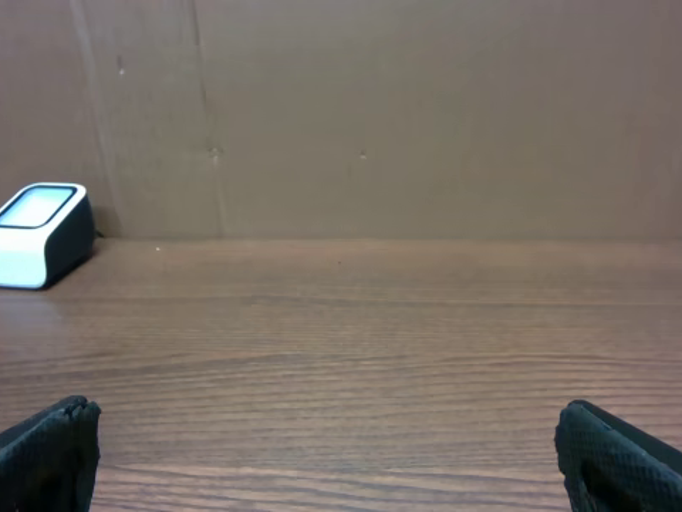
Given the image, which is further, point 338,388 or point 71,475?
point 338,388

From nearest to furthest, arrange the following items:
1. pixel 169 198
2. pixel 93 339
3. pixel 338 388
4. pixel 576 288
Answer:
pixel 338 388 < pixel 93 339 < pixel 576 288 < pixel 169 198

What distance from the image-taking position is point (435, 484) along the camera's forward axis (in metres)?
0.290

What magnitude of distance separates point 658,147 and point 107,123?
2.299 ft

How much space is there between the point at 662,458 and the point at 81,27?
0.656 meters

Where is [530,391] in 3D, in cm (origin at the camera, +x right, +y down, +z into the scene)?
(15.0, 10.8, 36.5)

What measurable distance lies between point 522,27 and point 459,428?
0.448 meters

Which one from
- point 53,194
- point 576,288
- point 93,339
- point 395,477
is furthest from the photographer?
point 53,194

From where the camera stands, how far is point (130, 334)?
0.437 meters

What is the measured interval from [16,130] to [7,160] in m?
0.046

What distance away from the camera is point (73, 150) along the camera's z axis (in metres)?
0.600

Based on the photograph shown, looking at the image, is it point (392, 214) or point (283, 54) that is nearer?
point (283, 54)

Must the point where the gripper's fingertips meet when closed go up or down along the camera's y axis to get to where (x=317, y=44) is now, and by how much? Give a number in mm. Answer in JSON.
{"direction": "up", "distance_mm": 282}

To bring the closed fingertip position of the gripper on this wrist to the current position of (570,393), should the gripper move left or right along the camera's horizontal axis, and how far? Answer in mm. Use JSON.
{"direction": "right", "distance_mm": 182}

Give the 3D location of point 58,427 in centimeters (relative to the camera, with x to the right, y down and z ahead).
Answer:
(-4.9, 3.0, 8.0)

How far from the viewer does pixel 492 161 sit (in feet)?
1.943

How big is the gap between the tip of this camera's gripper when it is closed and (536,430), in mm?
288

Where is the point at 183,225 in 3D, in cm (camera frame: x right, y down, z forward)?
(-21.9, -4.3, 64.2)

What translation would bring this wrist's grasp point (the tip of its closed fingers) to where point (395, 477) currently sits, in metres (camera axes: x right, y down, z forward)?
(0.036, 0.107, 0.200)

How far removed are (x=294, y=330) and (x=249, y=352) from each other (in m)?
0.050

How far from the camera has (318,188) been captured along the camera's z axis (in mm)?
614

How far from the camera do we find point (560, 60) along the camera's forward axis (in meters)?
0.538

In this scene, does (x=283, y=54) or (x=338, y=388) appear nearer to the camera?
(x=338, y=388)

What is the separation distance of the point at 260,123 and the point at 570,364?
43.6cm

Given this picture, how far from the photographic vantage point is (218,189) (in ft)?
2.029

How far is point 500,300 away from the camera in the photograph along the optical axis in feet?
1.605

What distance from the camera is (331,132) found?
0.582 metres
